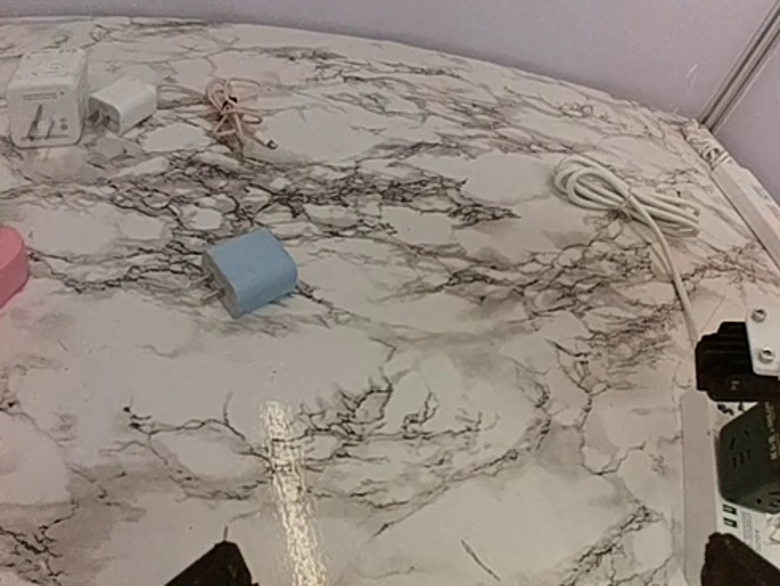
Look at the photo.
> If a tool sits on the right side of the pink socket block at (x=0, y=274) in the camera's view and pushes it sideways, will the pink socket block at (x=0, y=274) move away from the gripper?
yes
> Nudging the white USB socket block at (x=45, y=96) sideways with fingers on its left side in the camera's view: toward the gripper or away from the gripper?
toward the gripper
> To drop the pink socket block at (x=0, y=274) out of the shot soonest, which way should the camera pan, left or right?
right
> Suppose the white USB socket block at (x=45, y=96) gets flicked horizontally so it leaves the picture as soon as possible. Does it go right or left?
left
